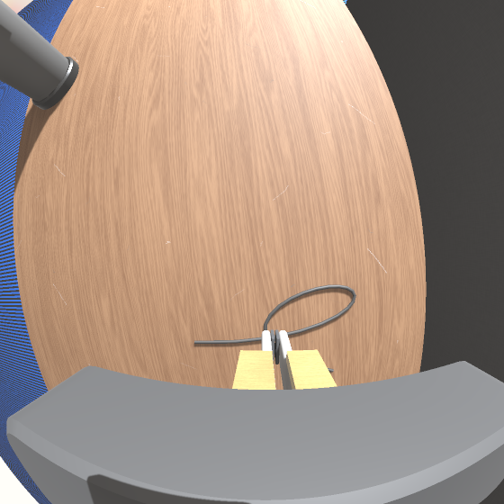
In the photo, the spot at <90, 76> is found to the left of the gripper.
Seen from the wrist camera, the spot at <134, 36> is offset from the fingertips by 18 cm left.
The TCP must translate sideways to align with the spot at <57, 184>, by 26 cm left.
